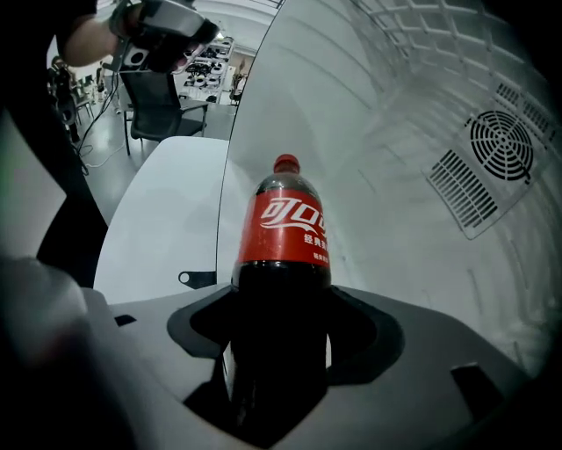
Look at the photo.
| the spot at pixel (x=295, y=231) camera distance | 9.6 cm |
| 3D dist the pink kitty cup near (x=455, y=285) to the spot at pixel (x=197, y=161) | no pink kitty cup in view |
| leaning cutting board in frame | no |
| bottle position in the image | (x=283, y=228) |
